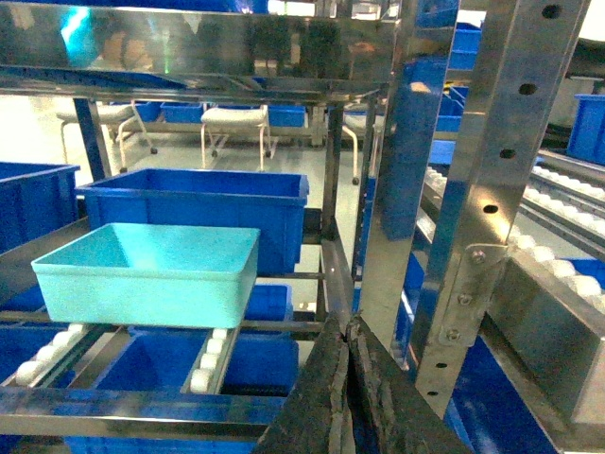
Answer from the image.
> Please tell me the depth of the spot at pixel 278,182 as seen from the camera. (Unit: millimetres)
1097 mm
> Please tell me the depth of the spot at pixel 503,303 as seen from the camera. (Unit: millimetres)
356 mm
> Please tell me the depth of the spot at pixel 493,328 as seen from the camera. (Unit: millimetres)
384 mm
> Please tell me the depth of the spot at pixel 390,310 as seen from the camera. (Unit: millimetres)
345 mm
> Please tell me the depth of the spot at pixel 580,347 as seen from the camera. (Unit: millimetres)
254 mm
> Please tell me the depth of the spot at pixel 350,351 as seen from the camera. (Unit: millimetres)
88 mm
